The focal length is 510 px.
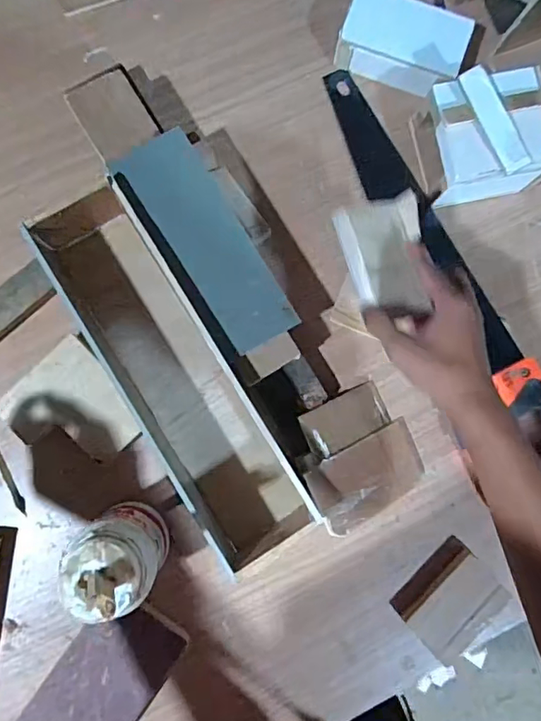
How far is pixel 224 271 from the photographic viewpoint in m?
0.50

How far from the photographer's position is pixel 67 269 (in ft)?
1.73

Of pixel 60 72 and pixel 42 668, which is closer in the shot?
pixel 42 668

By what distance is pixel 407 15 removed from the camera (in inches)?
22.70

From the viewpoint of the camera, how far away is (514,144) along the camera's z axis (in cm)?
52.1

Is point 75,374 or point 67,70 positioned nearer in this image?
point 75,374

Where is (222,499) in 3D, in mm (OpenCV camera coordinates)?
(-49, 142, 521)

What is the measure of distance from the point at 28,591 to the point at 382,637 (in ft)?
1.20

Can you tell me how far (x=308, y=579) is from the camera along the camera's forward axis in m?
0.53

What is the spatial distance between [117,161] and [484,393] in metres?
0.40

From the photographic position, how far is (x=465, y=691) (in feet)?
4.26

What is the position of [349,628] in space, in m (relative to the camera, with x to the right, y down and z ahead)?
(0.082, 0.278, 0.530)

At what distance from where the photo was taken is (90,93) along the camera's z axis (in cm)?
51.3

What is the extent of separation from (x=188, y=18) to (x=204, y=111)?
0.12 metres

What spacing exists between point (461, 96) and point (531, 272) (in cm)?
21.1

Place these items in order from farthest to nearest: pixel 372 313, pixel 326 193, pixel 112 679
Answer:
pixel 326 193 → pixel 112 679 → pixel 372 313

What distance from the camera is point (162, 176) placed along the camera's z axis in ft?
1.66

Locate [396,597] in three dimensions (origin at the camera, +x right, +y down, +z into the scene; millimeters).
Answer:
(133, 249, 537)

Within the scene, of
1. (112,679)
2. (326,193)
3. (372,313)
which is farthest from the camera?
(326,193)

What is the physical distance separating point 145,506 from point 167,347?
0.539 feet

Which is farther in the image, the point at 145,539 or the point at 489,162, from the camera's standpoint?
the point at 489,162

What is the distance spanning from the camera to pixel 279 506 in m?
0.53

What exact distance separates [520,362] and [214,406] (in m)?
0.33
